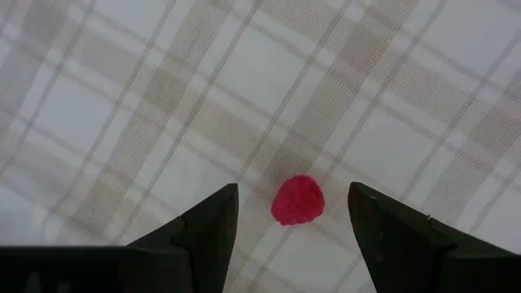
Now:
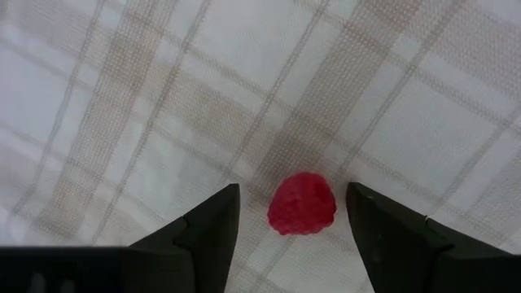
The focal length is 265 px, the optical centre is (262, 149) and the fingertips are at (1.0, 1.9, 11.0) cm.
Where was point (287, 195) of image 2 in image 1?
[287, 192]
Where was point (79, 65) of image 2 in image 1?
[125, 92]
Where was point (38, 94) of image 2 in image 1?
[87, 113]
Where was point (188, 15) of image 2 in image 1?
[215, 59]
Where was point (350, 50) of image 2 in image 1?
[332, 87]
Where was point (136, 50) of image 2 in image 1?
[173, 82]
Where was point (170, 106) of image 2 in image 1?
[196, 124]
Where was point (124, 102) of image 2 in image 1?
[159, 120]
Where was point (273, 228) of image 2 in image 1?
[276, 220]
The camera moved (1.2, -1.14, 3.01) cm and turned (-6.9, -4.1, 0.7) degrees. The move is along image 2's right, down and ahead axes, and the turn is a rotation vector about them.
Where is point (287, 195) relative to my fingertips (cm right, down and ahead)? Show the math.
In image 1: (287, 192)
Lens distortion: small
Corrected for the turn = (287, 192) rotated by (6.9, 4.1, -0.7) degrees = (306, 160)
Disparity in y = 160 - 195 = -35 px
Pixels from centre = 160 - 149 = 11 px
Depth = (focal length * move down - pixels from centre * move ahead) / disparity = (265 * (-1.14) - 11 * 3.01) / (-35) = (-302.1 - 33.11) / (-35) = -335.21 / (-35) = 9.6 cm
Right of the camera = (x - centre x) * depth / focal length = (287 - 262) * 9.6 / 265 = 0.9 cm
Down from the camera = (y - centre y) * depth / focal length = (195 - 149) * 9.6 / 265 = 1.7 cm
Offset = (right, down, depth) - fingertips = (0.9, 1.7, 9.6) - (1.0, 1.9, 11.0) = (-0.1, -0.2, -1.4) cm
Would the fingertips close on that exact spot? yes
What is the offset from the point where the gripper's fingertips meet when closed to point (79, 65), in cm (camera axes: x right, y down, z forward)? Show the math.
In image 1: (125, 92)
Lens distortion: small
Corrected for the turn = (125, 92) rotated by (6.9, 4.1, -0.7) degrees = (143, 62)
Disparity in x = 143 - 79 = 64 px
Pixels from centre = 143 - 262 = -119 px
Depth = (focal length * move right - pixels from centre * move ahead) / disparity = (265 * 1.2 - (-119) * 3.01) / 64 = (318 - (-358.19)) / 64 = 676.19 / 64 = 10.6 cm
Right of the camera: about -7.5 cm
Down from the camera: about -3.4 cm
Offset = (right, down, depth) - fingertips = (-7.5, -3.4, 10.6) - (1.0, 1.9, 11.0) = (-8.5, -5.3, -0.4) cm
Would the fingertips close on that exact spot? no
